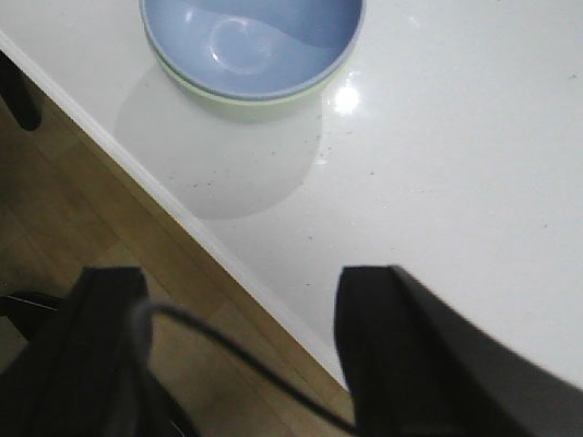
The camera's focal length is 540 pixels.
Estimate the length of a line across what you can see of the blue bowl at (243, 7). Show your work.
True size ≈ 13.2 cm
Opposite edges: (140, 7), (361, 7)
Size in pixels = 361 - 140 = 221 px
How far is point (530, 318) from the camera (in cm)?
31.2
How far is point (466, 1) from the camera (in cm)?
41.0
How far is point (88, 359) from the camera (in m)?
0.080
